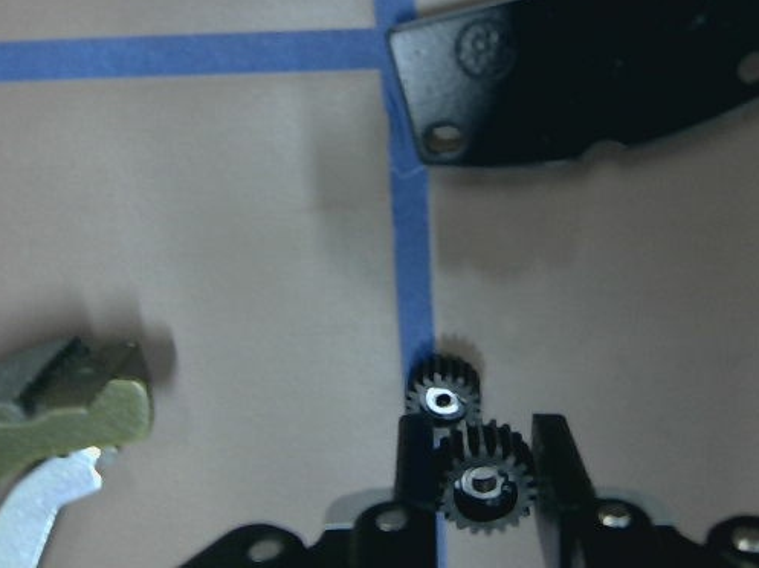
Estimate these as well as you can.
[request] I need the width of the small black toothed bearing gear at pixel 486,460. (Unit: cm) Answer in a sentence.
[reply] A grasp on the small black toothed bearing gear at pixel 486,460 requires a jaw opening of about 1.7 centimetres.
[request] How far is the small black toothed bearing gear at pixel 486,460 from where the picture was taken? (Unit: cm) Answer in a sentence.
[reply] The camera's distance to the small black toothed bearing gear at pixel 486,460 comes out to 13.8 centimetres.
